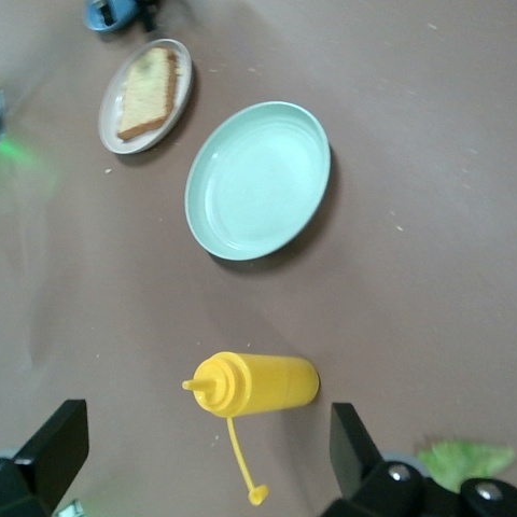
Question: pos of the yellow squeeze bottle relative to cam, x right, y down, z forward, in centimeters
Answer: -0.6, 8.9, 29.7

